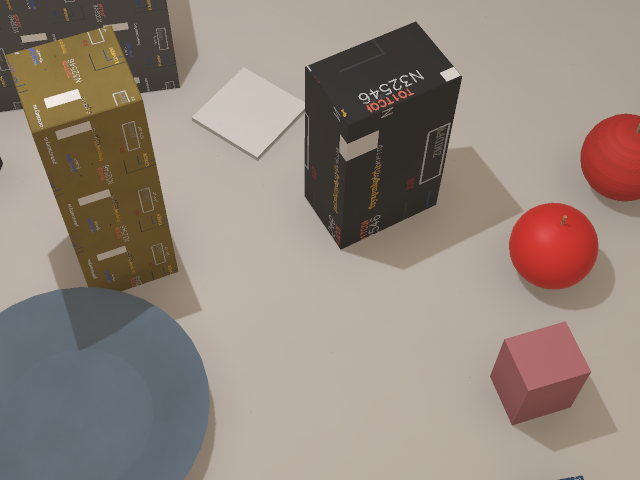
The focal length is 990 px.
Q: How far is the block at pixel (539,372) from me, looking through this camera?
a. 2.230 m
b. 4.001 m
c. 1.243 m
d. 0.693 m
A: d
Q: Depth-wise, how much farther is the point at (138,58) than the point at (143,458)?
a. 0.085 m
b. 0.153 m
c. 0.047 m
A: b
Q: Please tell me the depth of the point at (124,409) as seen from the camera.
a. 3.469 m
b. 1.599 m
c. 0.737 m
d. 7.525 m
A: c
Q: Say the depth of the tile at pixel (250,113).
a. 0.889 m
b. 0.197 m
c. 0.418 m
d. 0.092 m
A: a
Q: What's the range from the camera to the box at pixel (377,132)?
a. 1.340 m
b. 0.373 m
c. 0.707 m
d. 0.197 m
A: c
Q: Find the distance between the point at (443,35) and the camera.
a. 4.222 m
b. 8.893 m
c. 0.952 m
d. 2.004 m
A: c
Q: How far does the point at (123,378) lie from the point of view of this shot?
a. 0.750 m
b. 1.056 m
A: a
